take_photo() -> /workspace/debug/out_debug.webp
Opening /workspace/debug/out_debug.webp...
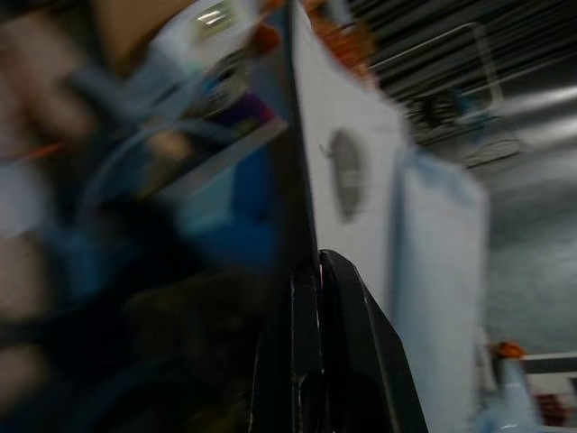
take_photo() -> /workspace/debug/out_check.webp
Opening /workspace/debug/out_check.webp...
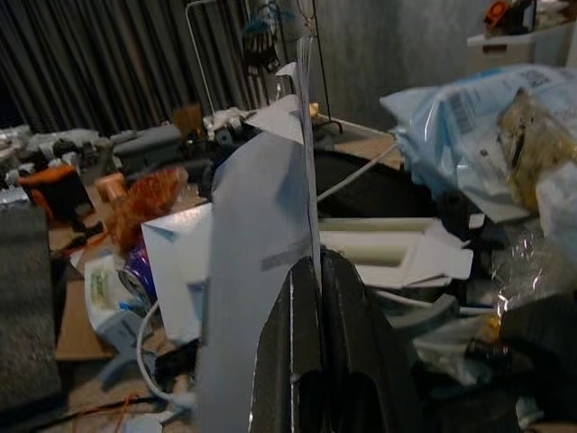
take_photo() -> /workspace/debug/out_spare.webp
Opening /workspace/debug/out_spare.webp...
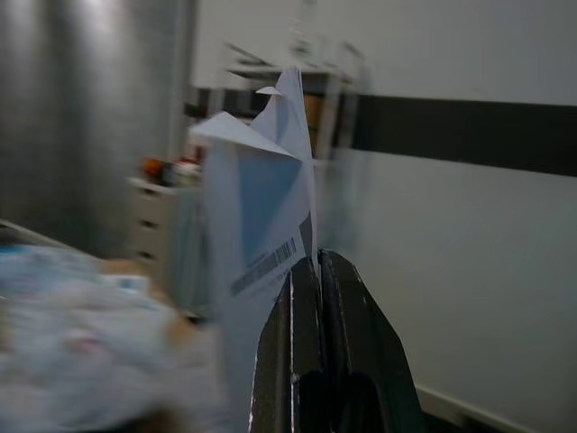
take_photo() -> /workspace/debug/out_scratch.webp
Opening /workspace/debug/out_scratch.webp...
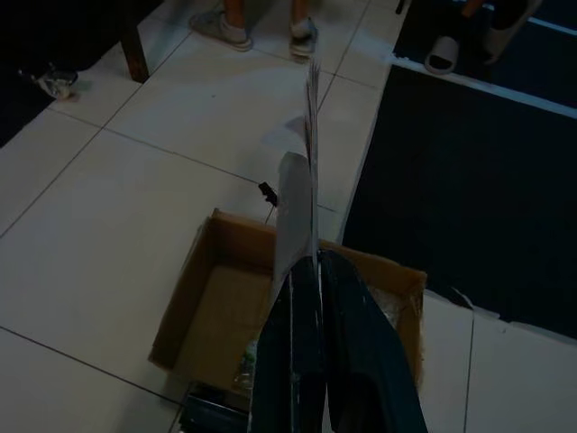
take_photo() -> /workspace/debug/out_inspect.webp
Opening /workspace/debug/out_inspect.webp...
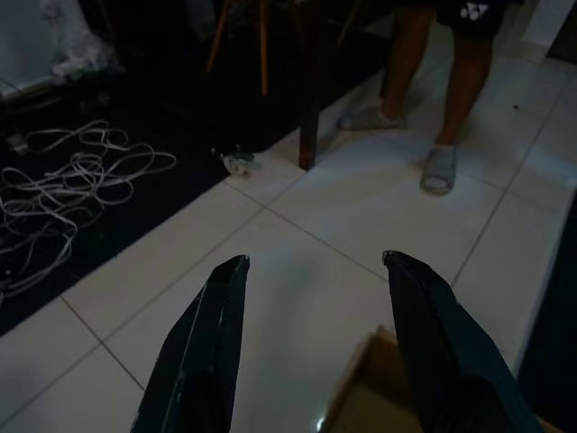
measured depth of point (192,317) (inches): 3.2
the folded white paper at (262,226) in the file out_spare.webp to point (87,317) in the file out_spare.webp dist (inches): 11.2
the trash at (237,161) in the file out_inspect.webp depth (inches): 43.4
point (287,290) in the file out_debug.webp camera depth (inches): 3.3
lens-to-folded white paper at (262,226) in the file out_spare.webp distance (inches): 5.6
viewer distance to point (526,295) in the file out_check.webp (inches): 7.4
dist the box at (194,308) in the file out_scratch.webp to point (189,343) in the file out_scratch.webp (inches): 2.7
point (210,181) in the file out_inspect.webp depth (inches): 44.6
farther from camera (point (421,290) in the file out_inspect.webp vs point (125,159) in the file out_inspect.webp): point (125,159) in the file out_inspect.webp
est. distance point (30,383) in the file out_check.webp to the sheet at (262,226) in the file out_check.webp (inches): 8.8
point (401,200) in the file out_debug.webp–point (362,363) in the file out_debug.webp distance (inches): 4.8
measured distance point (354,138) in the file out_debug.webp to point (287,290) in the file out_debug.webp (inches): 3.6
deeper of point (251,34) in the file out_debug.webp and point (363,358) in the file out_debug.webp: point (251,34) in the file out_debug.webp
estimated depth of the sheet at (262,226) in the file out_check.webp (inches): 5.8
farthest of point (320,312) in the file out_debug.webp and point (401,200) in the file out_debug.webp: point (401,200) in the file out_debug.webp
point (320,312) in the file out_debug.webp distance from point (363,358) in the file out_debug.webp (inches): 0.7
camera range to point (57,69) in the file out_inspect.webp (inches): 48.9
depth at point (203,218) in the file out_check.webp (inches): 10.8
